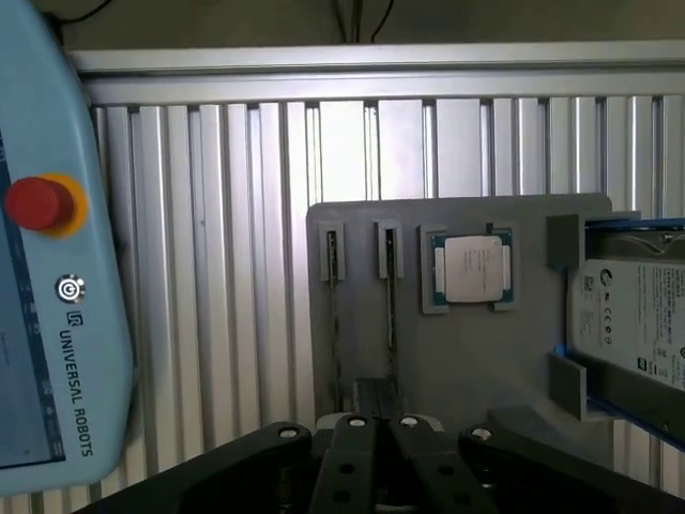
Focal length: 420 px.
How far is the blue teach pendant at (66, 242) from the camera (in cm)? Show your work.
Physical size ≈ 25.7 cm
Opposite edges: (66, 60), (66, 486)
Apparent size = 486 − 60 = 426 px
Distance = focal length × physical size / apparent size = 420 × 25.7 / 426 = 25.3 cm
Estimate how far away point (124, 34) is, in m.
1.11
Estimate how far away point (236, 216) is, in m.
0.29
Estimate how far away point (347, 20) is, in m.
1.12
